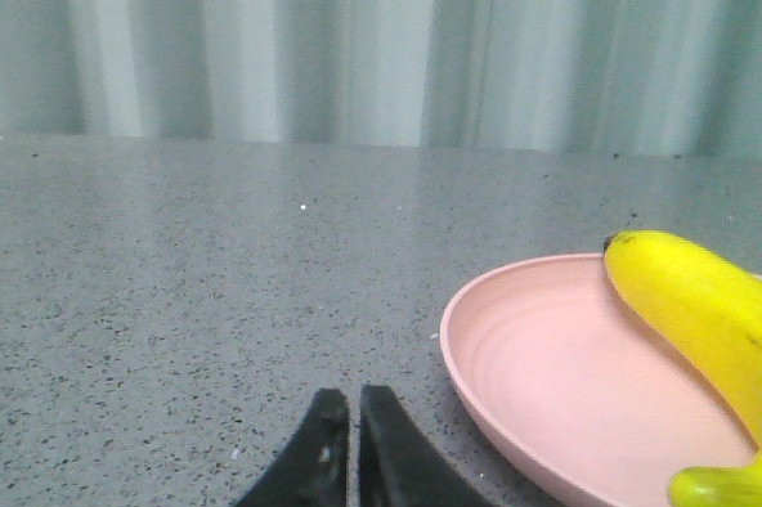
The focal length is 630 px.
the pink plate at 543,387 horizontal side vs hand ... Right
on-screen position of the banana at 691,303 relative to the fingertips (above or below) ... Above
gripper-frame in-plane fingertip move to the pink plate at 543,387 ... Right 8 cm, down 6 cm
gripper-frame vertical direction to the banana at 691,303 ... Down
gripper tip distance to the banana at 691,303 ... 20 cm
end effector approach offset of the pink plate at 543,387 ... 14 cm
